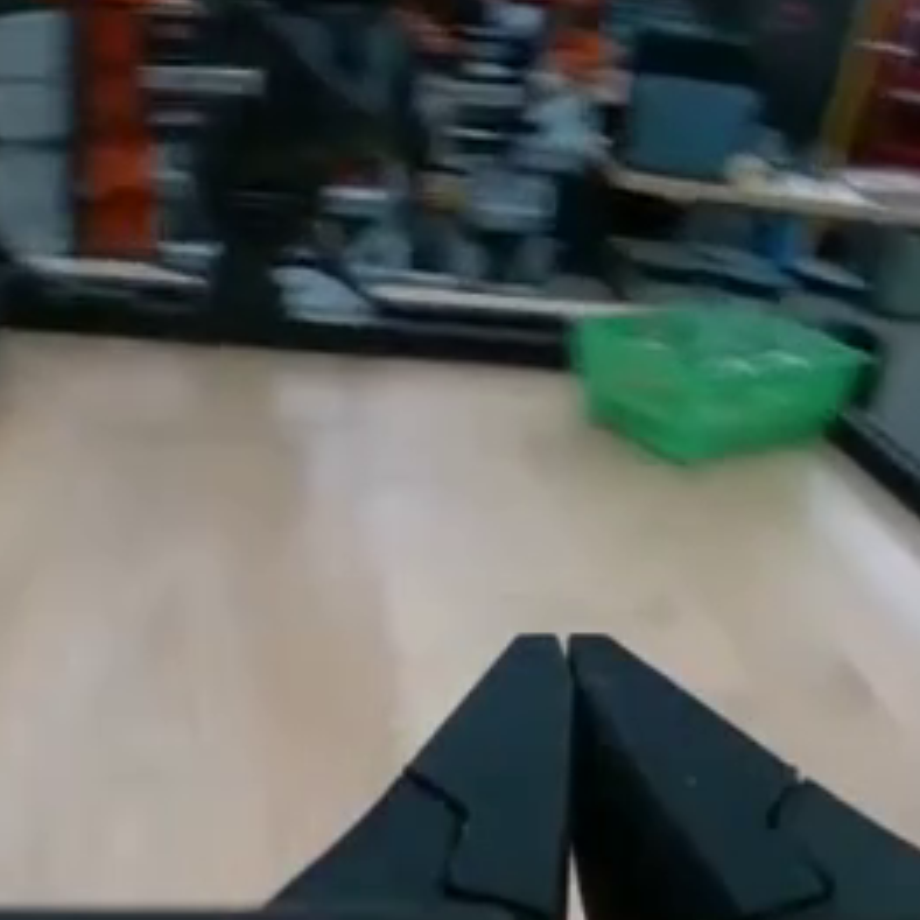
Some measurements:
How far does the green tray at (711, 379) extend at its longest? Give it in centimeters.
17.1 cm
I'd like the distance from the camera to the green tray at (711, 379). Give it in centimeters.
61.8 cm
